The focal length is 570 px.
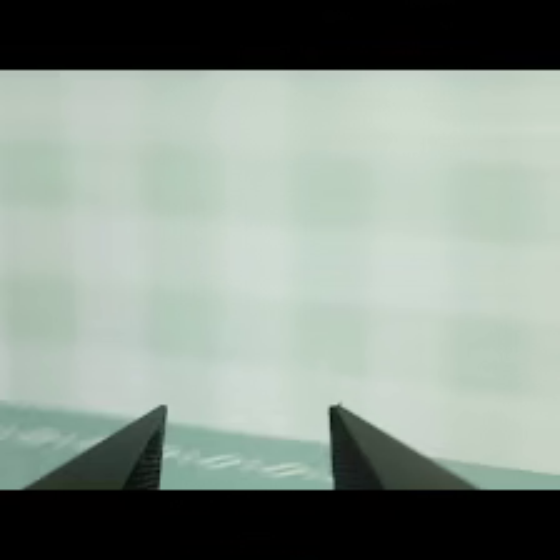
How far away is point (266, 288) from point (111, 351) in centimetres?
9.3

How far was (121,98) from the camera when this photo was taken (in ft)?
1.00

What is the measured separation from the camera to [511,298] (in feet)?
0.95

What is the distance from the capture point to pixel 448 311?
292 millimetres

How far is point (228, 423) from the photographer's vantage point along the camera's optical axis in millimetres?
314

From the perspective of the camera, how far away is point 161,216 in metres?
0.31

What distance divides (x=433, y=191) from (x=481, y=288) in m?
0.06

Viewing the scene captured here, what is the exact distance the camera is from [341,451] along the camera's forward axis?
0.595 ft

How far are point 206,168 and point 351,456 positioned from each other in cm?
18.4

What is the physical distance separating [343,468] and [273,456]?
13.9 centimetres

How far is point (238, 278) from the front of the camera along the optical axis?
0.997ft

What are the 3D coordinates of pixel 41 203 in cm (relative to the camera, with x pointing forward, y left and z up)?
(31.4, 11.0, 5.9)

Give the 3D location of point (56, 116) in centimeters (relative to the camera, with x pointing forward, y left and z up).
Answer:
(31.0, 10.1, 10.6)

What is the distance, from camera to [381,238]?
29.3 cm

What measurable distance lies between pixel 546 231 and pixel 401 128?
0.09 metres

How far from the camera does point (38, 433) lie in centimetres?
32.7

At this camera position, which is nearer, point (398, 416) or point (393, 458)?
point (393, 458)

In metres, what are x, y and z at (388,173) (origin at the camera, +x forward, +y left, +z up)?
(0.289, -0.074, 0.070)

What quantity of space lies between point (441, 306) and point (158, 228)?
6.02 inches

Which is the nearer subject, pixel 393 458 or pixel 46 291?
pixel 393 458

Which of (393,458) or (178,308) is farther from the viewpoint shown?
(178,308)
